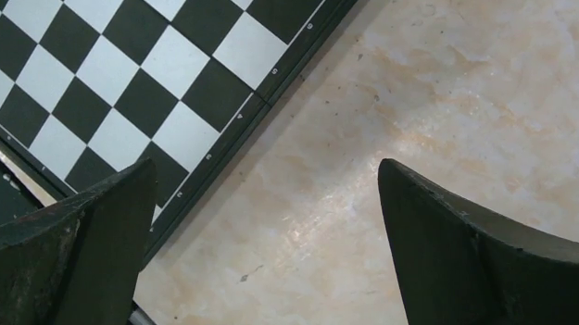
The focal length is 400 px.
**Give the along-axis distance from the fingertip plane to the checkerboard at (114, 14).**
15.2 cm

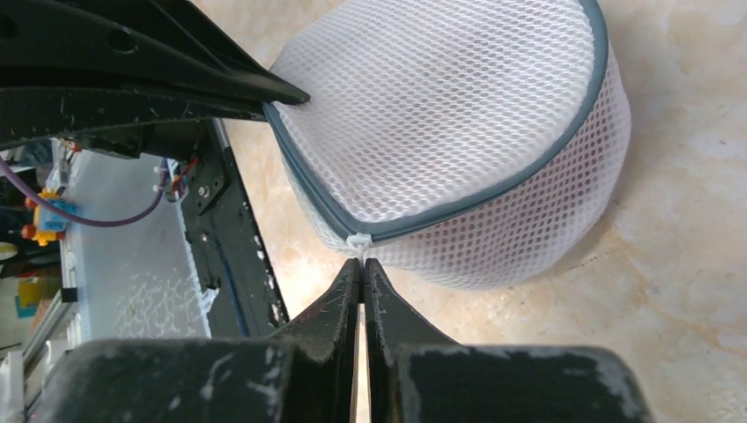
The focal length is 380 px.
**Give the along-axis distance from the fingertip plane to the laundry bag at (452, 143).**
4.0 cm

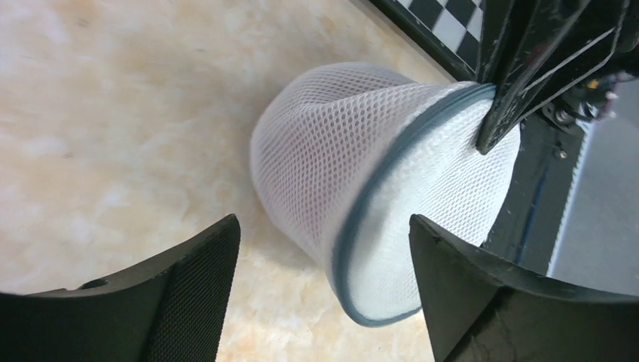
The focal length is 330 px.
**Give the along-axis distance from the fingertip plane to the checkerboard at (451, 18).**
28.7 cm

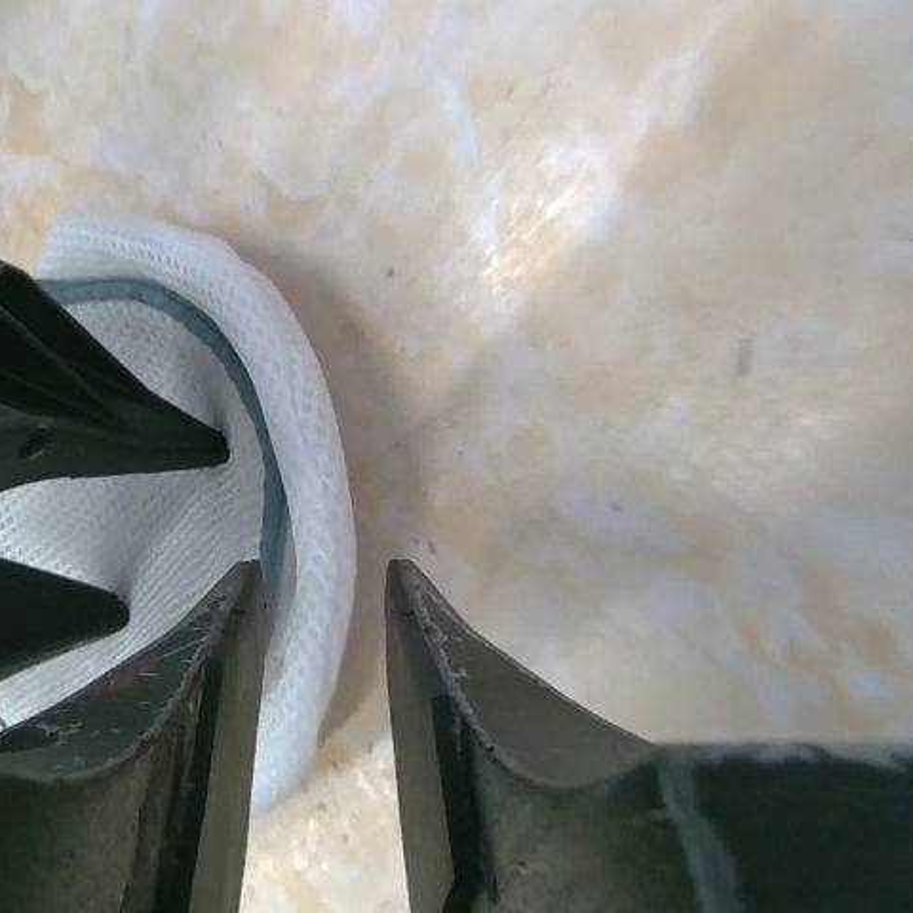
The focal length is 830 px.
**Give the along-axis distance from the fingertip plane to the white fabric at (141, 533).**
7.2 cm

